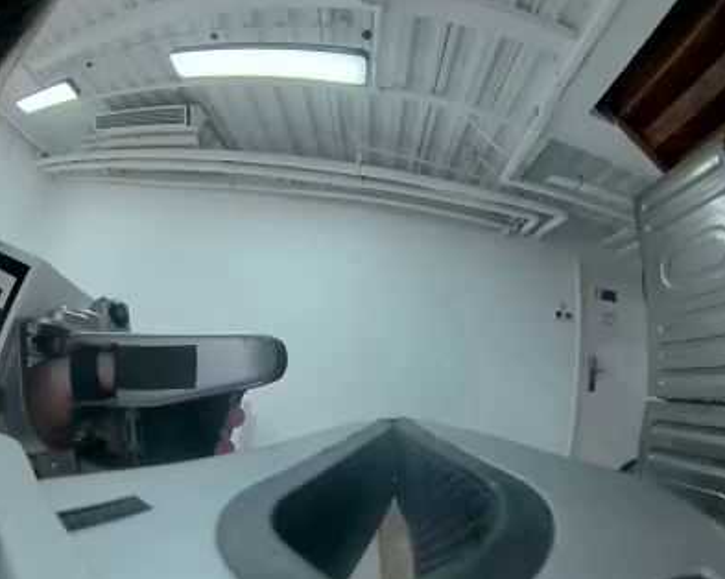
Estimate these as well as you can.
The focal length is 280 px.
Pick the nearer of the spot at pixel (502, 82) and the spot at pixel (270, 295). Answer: The spot at pixel (502, 82).
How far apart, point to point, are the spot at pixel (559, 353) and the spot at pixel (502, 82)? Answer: 7 feet.
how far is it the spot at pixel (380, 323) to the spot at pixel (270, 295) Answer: 3 feet.
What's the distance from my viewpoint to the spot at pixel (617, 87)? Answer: 3 feet.
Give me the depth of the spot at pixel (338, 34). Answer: 4 feet.
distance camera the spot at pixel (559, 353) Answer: 7 feet.
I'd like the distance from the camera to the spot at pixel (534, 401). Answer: 6 feet.
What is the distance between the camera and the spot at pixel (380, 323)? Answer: 7 feet.
